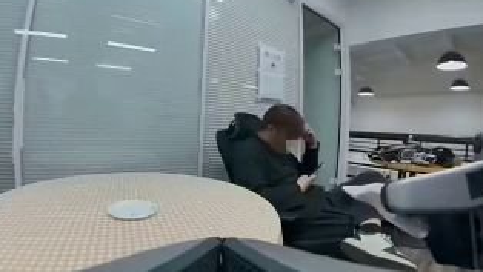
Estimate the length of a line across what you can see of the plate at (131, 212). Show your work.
Physical span ≈ 15.2 cm
Opposite edges: (106, 209), (156, 209)
Span in pixels = 156 - 106 = 50 px
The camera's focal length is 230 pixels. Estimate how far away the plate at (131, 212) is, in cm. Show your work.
Distance = focal length · physical span / span in pixels = 230 · 15.2 / 50 = 69.9 cm
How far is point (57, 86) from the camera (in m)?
1.089
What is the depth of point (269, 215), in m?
0.681
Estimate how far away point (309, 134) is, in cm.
136.1
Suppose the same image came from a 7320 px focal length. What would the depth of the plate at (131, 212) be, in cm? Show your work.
Distance = focal length · physical span / span in pixels = 7320 · 15.2 / 50 = 2225.3 cm
